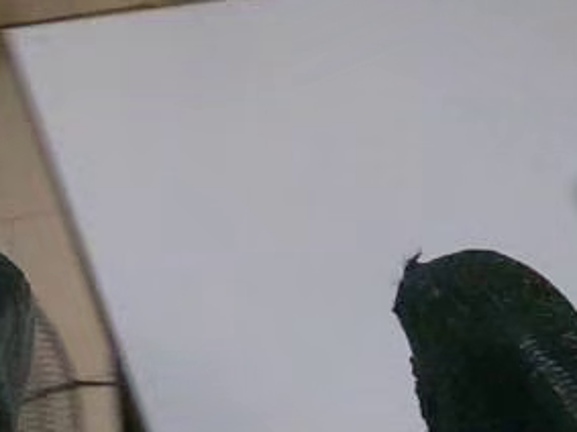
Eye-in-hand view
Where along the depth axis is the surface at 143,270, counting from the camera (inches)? 13.9 inches
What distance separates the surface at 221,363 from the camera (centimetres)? 30.3 centimetres
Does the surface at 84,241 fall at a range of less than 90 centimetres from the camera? yes
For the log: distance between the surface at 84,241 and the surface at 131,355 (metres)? 0.085 metres
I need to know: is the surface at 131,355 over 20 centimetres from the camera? yes
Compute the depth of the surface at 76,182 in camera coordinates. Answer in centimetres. 41.8 centimetres
